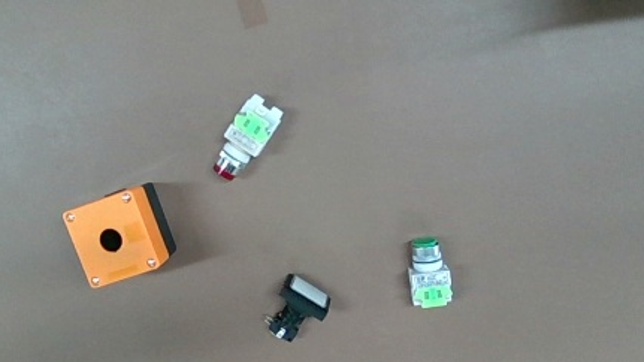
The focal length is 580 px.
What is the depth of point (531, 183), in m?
0.557
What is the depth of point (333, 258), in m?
0.583
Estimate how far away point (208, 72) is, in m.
0.562
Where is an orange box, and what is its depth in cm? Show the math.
Position in the image: (123, 240)
Opposite edges: (77, 252), (165, 219)
Size in the image = √((165 − 77)² + (252 − 219)²) = 94 px
Physical size ≈ 8.7 cm
Distance from the camera = focal length × physical size ÷ size in the image = 580 × 8.7 ÷ 94 = 53.7 cm
